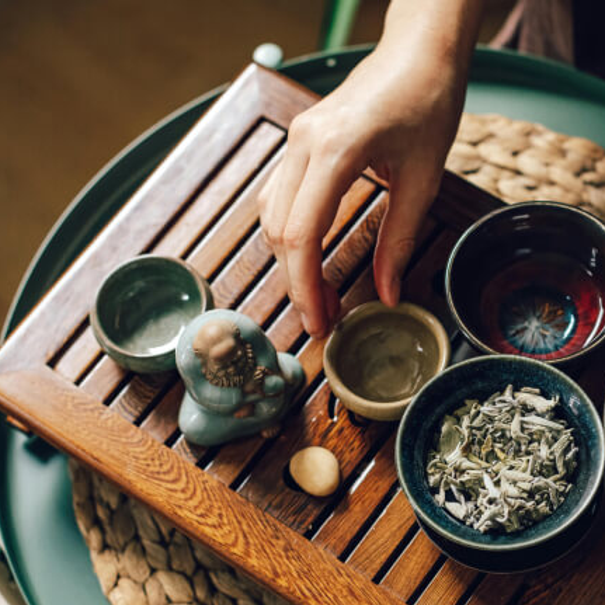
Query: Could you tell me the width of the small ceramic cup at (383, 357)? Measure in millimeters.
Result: 65
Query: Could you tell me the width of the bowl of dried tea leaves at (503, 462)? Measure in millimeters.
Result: 100
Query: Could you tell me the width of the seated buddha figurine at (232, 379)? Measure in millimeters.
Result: 61
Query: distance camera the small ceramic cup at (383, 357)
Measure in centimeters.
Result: 67.0
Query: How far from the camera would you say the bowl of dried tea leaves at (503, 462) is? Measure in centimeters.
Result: 61.0
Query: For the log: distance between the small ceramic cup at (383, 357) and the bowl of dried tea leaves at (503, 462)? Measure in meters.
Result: 0.098
